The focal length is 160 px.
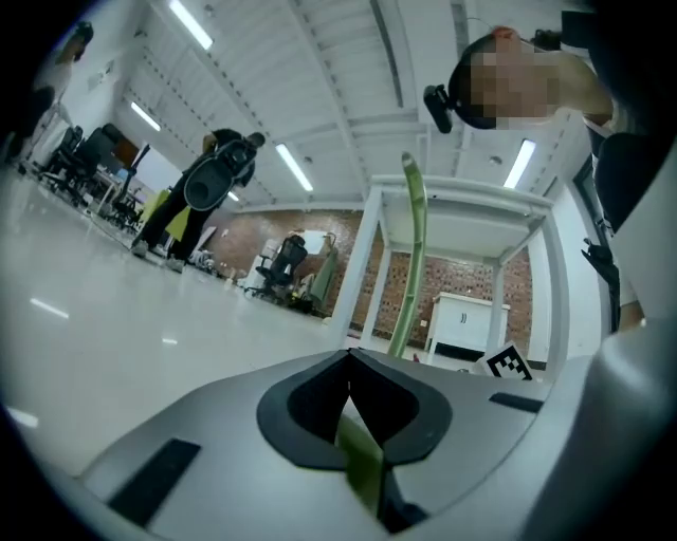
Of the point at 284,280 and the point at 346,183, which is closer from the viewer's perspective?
the point at 284,280

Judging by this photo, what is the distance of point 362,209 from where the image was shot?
3469mm

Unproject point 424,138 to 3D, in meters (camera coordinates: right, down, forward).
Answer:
(1.235, -2.037, 1.910)

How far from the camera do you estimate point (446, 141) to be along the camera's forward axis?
1.813 metres

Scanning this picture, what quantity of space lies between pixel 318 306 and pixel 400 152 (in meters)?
3.129

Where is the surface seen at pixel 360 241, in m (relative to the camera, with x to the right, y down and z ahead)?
(0.054, -0.101, 0.561)

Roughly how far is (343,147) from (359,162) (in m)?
0.409

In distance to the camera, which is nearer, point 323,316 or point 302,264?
point 323,316

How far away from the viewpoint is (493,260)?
779 millimetres

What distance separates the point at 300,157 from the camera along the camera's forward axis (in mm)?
3012

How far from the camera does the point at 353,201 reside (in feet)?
12.135

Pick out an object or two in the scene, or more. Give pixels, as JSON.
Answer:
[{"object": "brush", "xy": [362, 461]}, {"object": "handle", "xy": [414, 248]}]

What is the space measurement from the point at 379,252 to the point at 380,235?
1.257 ft

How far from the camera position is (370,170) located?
2905 mm

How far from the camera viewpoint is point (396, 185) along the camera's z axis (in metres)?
0.612

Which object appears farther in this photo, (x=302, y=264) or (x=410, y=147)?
(x=302, y=264)

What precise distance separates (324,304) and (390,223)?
2291 millimetres

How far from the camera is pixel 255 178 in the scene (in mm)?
3919
